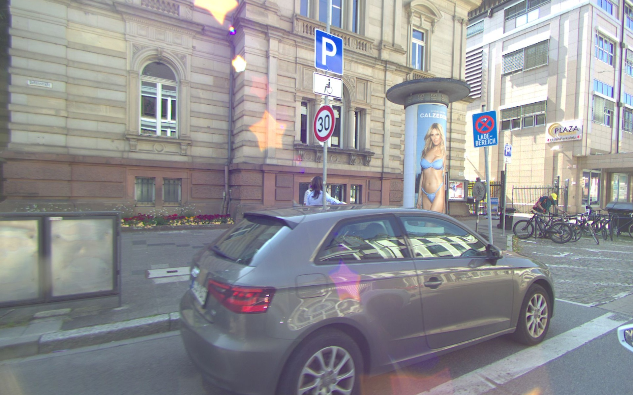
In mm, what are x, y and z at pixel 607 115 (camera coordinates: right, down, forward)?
(22385, -6304, 25158)

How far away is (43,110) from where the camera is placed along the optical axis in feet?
30.5

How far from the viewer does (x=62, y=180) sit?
9556mm

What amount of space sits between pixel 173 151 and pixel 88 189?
273 centimetres

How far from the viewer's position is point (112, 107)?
10244 millimetres

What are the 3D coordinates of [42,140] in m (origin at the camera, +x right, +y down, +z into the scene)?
(-7.95, -1.64, 9.33)

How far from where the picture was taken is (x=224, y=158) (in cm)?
1200

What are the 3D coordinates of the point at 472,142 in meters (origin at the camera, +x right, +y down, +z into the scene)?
(2.94, -1.05, 6.22)

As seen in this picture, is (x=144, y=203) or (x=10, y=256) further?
(x=144, y=203)

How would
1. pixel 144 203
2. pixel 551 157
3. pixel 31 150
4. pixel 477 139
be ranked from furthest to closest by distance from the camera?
pixel 551 157, pixel 144 203, pixel 31 150, pixel 477 139

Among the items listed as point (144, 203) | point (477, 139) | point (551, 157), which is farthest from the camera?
point (551, 157)

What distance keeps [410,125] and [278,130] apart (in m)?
4.61

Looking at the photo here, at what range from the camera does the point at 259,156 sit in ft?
37.3

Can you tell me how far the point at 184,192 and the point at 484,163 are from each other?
26.2m

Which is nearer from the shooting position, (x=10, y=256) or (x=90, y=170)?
(x=10, y=256)

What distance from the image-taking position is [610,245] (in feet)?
34.1

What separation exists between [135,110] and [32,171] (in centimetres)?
326

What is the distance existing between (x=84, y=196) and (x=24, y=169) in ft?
5.00

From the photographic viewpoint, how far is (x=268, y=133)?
11328mm

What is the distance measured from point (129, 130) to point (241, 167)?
367 centimetres

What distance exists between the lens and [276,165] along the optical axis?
1131cm

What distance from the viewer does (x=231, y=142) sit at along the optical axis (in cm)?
1186

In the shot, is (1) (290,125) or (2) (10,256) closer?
(2) (10,256)
